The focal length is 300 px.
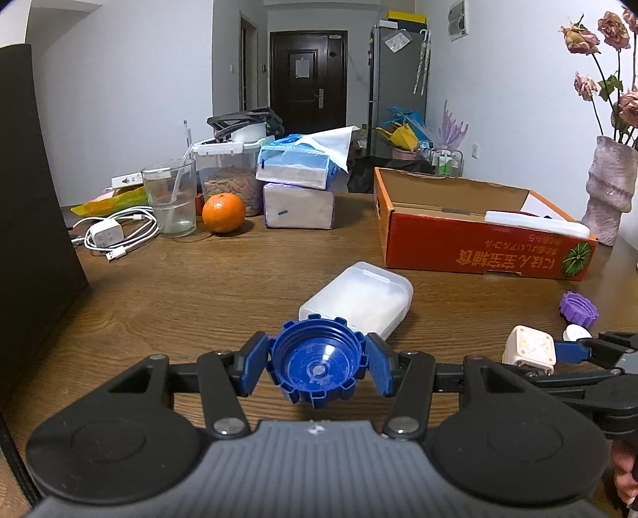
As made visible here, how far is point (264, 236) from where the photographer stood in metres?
0.42

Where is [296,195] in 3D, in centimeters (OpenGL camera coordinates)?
(-3.0, 9.8, -41.2)

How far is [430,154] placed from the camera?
184.6cm

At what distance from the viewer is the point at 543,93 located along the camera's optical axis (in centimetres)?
86.3

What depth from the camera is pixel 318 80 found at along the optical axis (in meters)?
3.97

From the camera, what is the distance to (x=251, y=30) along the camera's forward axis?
2986 mm

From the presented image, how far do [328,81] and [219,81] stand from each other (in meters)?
2.29

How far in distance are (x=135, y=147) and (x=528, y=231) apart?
10.243 feet

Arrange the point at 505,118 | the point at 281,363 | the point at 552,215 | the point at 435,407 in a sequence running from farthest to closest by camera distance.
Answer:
the point at 505,118
the point at 552,215
the point at 435,407
the point at 281,363

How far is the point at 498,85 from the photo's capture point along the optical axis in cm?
123.7

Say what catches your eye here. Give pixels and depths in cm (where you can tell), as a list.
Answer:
- dark panel (28, 199)
- blue ribbed bottle cap (317, 365): 15.1 cm
- lidded food container (227, 179): 45.2 cm
- vase (610, 191)

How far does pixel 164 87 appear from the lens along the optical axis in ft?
6.89

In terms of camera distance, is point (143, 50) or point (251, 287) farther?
point (143, 50)

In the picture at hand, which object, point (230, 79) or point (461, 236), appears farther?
point (230, 79)

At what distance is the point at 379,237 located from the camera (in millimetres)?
420

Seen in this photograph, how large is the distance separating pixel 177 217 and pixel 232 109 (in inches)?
115.07

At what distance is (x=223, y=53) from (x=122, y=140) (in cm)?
131.4

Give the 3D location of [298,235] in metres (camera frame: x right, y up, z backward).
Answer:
(-0.028, 0.044, -0.424)
